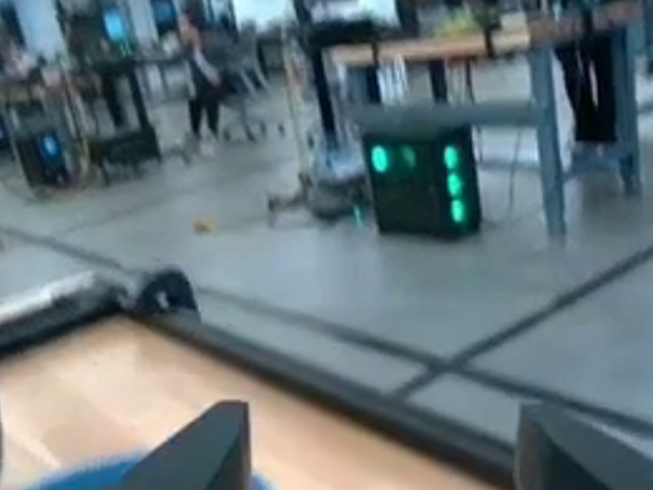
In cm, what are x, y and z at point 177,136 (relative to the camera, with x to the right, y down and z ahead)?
(-118.0, -83.9, 644.7)

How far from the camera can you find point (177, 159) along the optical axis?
6631mm

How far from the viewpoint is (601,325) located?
103.83 inches

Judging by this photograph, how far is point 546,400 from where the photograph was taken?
2.247 metres

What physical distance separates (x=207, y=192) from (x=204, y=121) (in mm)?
1028

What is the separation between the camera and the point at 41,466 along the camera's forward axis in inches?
20.88

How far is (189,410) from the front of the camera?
56.8 centimetres

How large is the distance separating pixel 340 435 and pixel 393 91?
3813mm

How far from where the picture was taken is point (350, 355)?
9.276 feet

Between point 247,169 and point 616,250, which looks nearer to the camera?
point 616,250

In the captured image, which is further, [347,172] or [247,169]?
[247,169]

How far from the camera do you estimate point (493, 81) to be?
13.210 ft

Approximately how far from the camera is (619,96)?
382.6cm

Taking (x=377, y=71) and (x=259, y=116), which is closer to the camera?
(x=377, y=71)

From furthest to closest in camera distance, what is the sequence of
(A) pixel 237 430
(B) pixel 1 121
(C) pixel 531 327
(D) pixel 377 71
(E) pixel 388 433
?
1. (B) pixel 1 121
2. (D) pixel 377 71
3. (C) pixel 531 327
4. (E) pixel 388 433
5. (A) pixel 237 430

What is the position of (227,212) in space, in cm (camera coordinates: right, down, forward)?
(-62.9, -19.8, 514.3)

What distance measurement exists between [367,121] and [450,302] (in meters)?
1.216

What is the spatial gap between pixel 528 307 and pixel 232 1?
12.054ft

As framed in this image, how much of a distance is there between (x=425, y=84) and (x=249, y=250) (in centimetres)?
125.3

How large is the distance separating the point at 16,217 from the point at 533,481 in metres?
6.147

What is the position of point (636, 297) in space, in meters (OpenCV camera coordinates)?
(1.074, 0.186, 2.803)

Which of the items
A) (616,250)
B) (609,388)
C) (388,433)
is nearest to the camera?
(388,433)

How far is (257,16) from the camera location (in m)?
5.722
